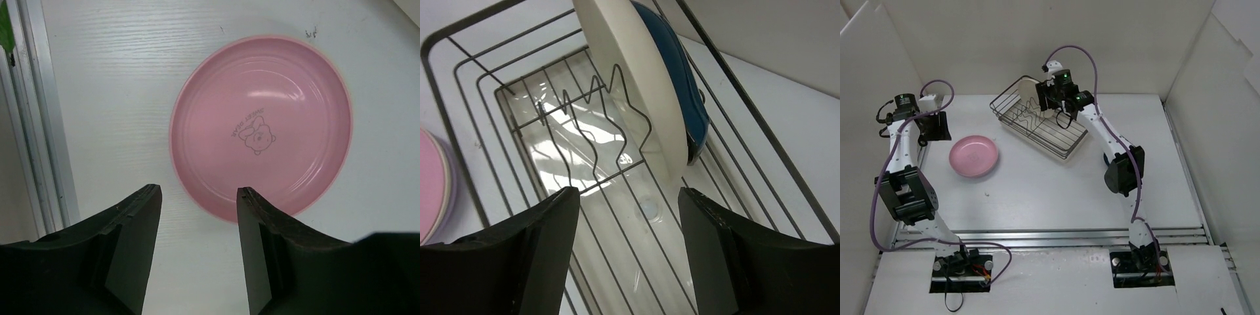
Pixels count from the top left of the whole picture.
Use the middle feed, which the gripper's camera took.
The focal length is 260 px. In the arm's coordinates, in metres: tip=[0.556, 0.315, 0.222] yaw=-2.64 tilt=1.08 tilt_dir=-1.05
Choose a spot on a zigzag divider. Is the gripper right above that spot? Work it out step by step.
Zigzag divider: at (575, 118)
Where the gripper would land: (634, 205)
Error right in the picture ≈ -0.080 m
Error up in the picture ≈ 0.119 m
Picture right, in the arm's axes = (cos(yaw), sin(yaw)) = (cos(-2.64), sin(-2.64)) = (-0.877, -0.481)
Picture up, in the arm's axes = (-sin(yaw), cos(yaw)) = (0.481, -0.877)
Move = error right × picture right + error up × picture up = -0.080 × (-0.877, -0.481) + 0.119 × (0.481, -0.877) = (0.127, -0.066) m
New position = tip + move = (0.556, 0.315) + (0.127, -0.066) = (0.683, 0.249) m
Distance to move = √(0.127² + (-0.066)²) = 0.143 m
Lined up (within 0.02 m)? 0.143 ≥ 0.02, so no
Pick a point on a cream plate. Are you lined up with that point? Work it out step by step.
Cream plate: at (636, 78)
Where the gripper would land: (634, 205)
Error right in the picture ≈ 0.006 m
Error up in the picture ≈ 0.059 m
Picture right, in the arm's axes = (cos(yaw), sin(yaw)) = (cos(-2.64), sin(-2.64)) = (-0.877, -0.481)
Picture up, in the arm's axes = (-sin(yaw), cos(yaw)) = (0.481, -0.877)
Move = error right × picture right + error up × picture up = 0.006 × (-0.877, -0.481) + 0.059 × (0.481, -0.877) = (0.023, -0.055) m
New position = tip + move = (0.556, 0.315) + (0.023, -0.055) = (0.579, 0.260) m
Distance to move = √(0.023² + (-0.055)²) = 0.060 m
Lined up (within 0.02 m)? 0.060 ≥ 0.02, so no
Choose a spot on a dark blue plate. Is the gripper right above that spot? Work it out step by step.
Dark blue plate: at (679, 72)
Where the gripper would land: (634, 205)
Error right in the picture ≈ 0.040 m
Error up in the picture ≈ 0.096 m
Picture right, in the arm's axes = (cos(yaw), sin(yaw)) = (cos(-2.64), sin(-2.64)) = (-0.877, -0.481)
Picture up, in the arm's axes = (-sin(yaw), cos(yaw)) = (0.481, -0.877)
Move = error right × picture right + error up × picture up = 0.040 × (-0.877, -0.481) + 0.096 × (0.481, -0.877) = (0.011, -0.103) m
New position = tip + move = (0.556, 0.315) + (0.011, -0.103) = (0.567, 0.212) m
Distance to move = √(0.011² + (-0.103)²) = 0.104 m
Lined up (within 0.02 m)? 0.104 ≥ 0.02, so no
